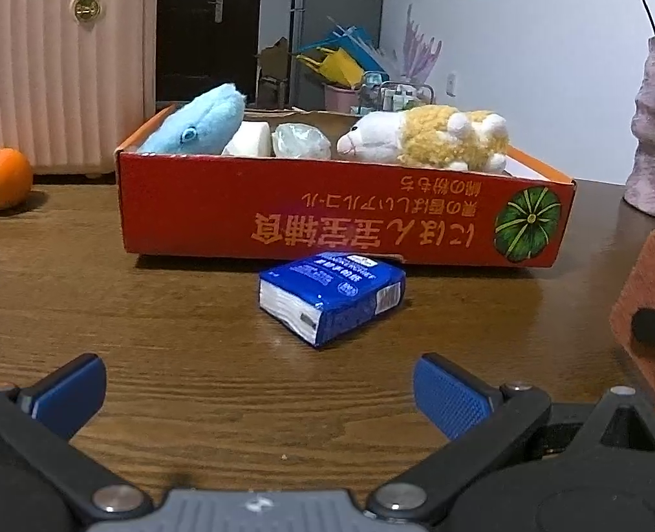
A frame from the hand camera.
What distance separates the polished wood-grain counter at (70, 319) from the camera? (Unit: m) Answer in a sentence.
That's 0.253 m.
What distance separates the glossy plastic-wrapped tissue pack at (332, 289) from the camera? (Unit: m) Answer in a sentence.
That's 0.265 m.
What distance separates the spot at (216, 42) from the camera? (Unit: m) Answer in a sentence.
That's 4.206 m.
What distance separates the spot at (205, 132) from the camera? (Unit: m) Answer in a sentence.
That's 0.293 m.
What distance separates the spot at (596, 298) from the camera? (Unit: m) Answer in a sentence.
That's 0.345 m.
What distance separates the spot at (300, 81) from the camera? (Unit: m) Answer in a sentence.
That's 2.851 m.
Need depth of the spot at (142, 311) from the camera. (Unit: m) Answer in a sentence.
It's 0.270 m away.
